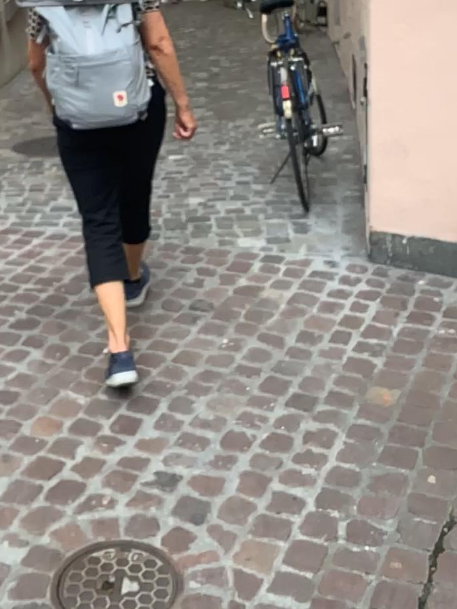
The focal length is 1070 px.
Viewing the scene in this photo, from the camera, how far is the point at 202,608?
245 cm

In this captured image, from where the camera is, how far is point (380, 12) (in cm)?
373

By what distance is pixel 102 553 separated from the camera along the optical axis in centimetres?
260

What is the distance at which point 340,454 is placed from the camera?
2964mm

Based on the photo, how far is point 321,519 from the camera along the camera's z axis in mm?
2724

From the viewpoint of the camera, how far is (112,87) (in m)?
2.95

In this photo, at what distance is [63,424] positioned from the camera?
3.09 metres

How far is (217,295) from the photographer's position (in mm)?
3859

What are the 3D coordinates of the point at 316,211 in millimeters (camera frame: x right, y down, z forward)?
(379, -402, 4620)

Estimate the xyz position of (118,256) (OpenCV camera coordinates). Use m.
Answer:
(-0.34, -0.15, 3.25)

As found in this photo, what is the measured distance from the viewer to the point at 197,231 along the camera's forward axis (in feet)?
14.6

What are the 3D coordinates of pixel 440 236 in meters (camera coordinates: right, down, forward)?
(0.78, -0.25, 3.98)
